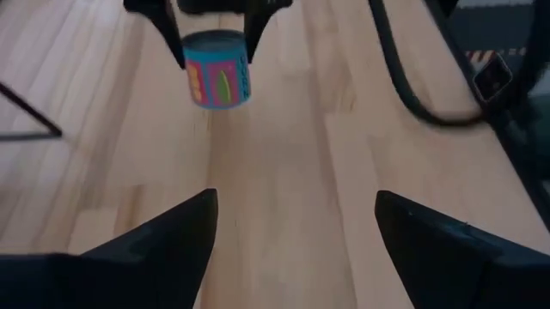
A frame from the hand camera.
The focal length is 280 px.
The can: left or right of the hand? Answer in a sentence.
To line up with the can, the gripper must shift left.
What forward advance puts the fingertips level with the can? Give it in metres. Answer in a sentence.
The axial distance from the jaws to the can is 0.163 m.
wrist camera: gripper needs up or down to point at the can? Answer in a sentence.
In my own camera frame, to point at the can I have to go up.
